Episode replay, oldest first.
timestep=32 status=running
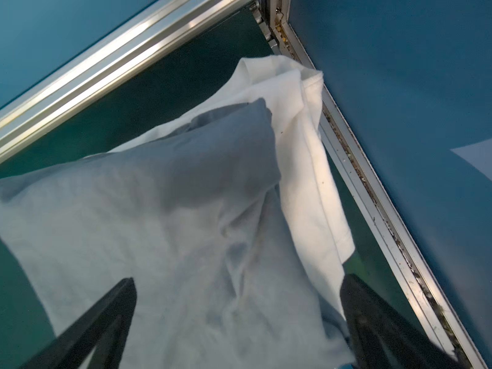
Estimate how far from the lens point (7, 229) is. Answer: ~5.3 in
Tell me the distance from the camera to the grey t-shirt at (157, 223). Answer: ~5.2 in
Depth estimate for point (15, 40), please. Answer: ~7.5 in
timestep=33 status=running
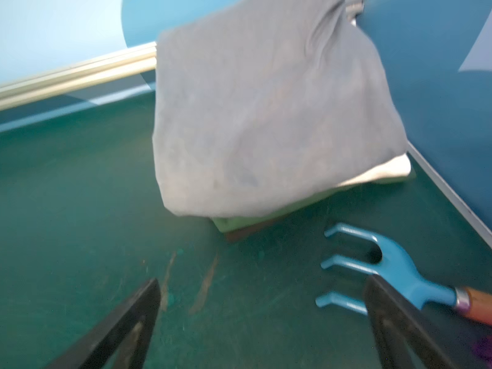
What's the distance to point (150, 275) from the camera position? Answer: ~9.6 in
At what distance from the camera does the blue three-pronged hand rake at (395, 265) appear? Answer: ~7.5 in
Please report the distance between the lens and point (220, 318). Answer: ~8.3 in
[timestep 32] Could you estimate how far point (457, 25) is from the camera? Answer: ~5.3 in
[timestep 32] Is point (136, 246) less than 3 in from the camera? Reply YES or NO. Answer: NO
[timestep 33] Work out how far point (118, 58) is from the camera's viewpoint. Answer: ~14.2 in
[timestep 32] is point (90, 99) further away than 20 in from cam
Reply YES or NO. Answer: NO
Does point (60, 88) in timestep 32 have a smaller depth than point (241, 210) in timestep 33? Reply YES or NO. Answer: NO
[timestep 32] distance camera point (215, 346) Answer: ~5.9 in
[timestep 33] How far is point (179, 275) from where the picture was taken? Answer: ~9.4 in
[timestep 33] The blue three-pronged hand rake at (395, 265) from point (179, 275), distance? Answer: ~8.7 in
